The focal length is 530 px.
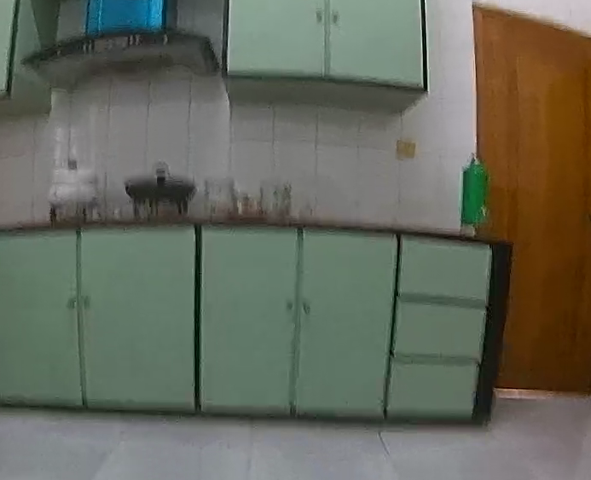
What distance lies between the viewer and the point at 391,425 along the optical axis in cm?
197.3

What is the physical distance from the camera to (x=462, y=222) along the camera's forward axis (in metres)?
2.173

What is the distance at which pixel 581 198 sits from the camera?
2.486 meters

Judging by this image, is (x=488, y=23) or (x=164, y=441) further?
(x=488, y=23)

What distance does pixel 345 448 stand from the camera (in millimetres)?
1720

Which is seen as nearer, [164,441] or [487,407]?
[164,441]

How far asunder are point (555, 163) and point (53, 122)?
98.02 inches

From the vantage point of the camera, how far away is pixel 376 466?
1596mm

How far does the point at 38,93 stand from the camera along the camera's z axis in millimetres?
2186

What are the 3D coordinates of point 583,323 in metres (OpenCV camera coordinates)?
(1.563, 0.353, 2.510)

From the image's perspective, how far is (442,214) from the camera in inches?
96.42

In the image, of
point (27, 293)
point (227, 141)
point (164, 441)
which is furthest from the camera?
point (227, 141)

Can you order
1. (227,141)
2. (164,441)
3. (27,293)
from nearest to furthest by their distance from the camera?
1. (164,441)
2. (27,293)
3. (227,141)

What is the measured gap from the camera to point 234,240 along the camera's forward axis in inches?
74.32

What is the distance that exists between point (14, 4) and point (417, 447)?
2.466 meters

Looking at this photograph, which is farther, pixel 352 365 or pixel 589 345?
pixel 589 345

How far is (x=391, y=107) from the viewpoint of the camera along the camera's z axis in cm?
233.0

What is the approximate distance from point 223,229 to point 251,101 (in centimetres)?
75.8

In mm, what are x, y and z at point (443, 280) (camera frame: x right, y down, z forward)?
(557, 135, 1919)

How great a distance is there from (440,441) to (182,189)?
1.428 metres

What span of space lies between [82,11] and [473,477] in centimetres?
267.8

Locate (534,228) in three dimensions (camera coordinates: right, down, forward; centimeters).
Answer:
(120.1, -12.0, 247.6)

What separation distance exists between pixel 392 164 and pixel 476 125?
0.483 metres
